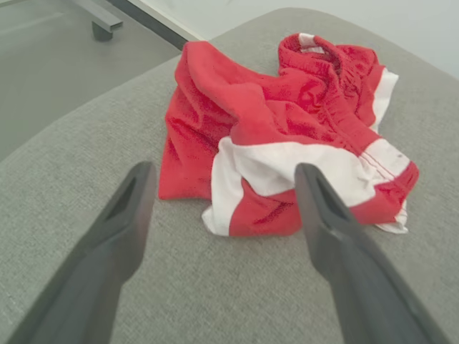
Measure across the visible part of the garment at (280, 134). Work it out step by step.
Real span ~ 13.1 cm
Edge pixels: (167, 137), (376, 132)
Span in the image = sqrt((376 - 167)**2 + (137 - 132)**2) = 209 px
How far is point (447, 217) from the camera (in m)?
0.235
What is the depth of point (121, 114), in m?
0.270
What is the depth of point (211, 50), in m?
0.241
